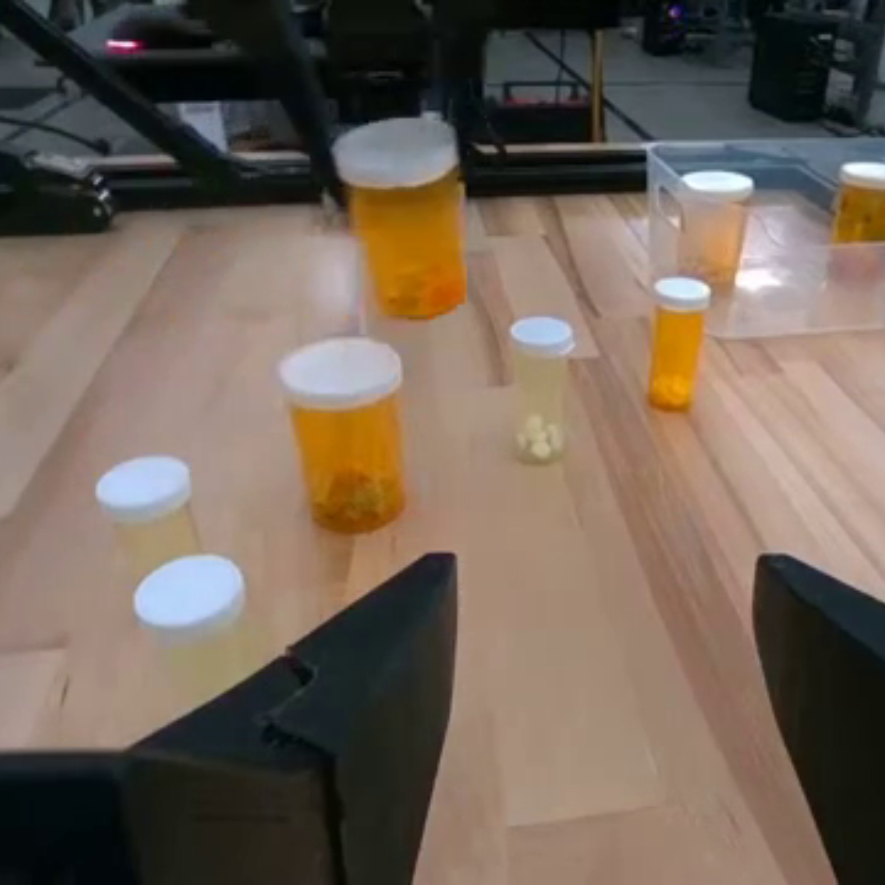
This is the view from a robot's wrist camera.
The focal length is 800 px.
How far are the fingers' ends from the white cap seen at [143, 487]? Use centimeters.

19.2 centimeters.

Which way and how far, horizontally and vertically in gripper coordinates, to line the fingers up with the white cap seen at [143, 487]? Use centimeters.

Left by 13.5 centimeters / down by 4.3 centimeters.

